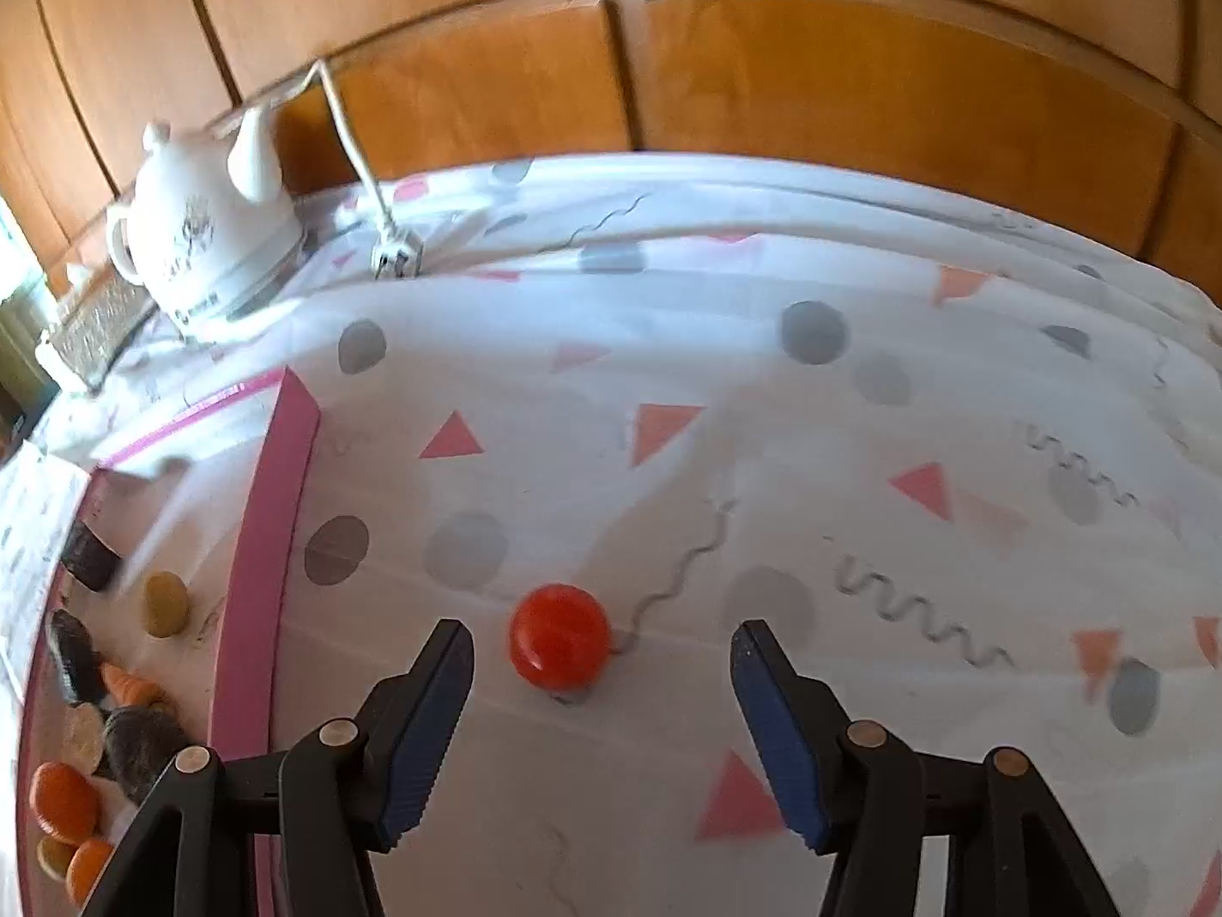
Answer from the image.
<question>Does the small red tomato located at (x=561, y=638) stretch wider than 2.8 inches?</question>
<answer>no</answer>
<question>Depth-wise, which is further back, the pink-rimmed tray located at (x=261, y=559) or the small red tomato located at (x=561, y=638)? Reply in plain English.</question>
<answer>The pink-rimmed tray, it's more distant.</answer>
